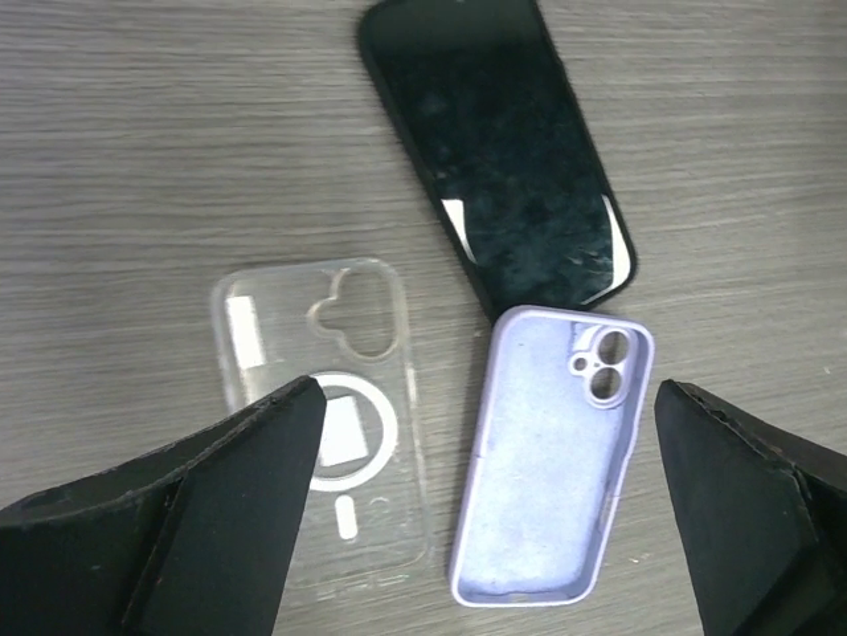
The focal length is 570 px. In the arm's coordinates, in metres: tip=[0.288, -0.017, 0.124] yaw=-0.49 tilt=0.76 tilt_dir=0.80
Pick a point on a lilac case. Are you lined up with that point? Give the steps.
Lilac case: pixel (557, 416)
Spot straight below the gripper: (435, 323)
Gap right in the picture: about 0.056 m
Gap up in the picture: about -0.046 m
Picture right, in the arm's axes = (cos(yaw), sin(yaw)) = (cos(-0.49), sin(-0.49)) = (0.882, -0.471)
Picture up, in the arm's axes = (-sin(yaw), cos(yaw)) = (0.471, 0.882)
Move = gap right * picture right + gap up * picture up = 0.056 * (0.882, -0.471) + (-0.046) * (0.471, 0.882) = (0.028, -0.067) m
Goal = tip + move = (0.288, -0.017) + (0.028, -0.067) = (0.316, -0.084) m
Length of the move = sqrt(0.028^2 + (-0.067)^2) = 0.073 m
Lined up (within 0.02 m)? 0.073 >= 0.02, so no
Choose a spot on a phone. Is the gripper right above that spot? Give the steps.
Phone: pixel (465, 66)
Spot straight below the gripper: (435, 323)
Gap right in the picture: about 0.013 m
Gap up in the picture: about 0.108 m
Picture right, in the arm's axes = (cos(yaw), sin(yaw)) = (cos(-0.49), sin(-0.49)) = (0.882, -0.471)
Picture up, in the arm's axes = (-sin(yaw), cos(yaw)) = (0.471, 0.882)
Move = gap right * picture right + gap up * picture up = 0.013 * (0.882, -0.471) + 0.108 * (0.471, 0.882) = (0.062, 0.089) m
Goal = tip + move = (0.288, -0.017) + (0.062, 0.089) = (0.350, 0.072) m
Length of the move = sqrt(0.062^2 + 0.089^2) = 0.108 m
Lined up (within 0.02 m)? 0.108 >= 0.02, so no
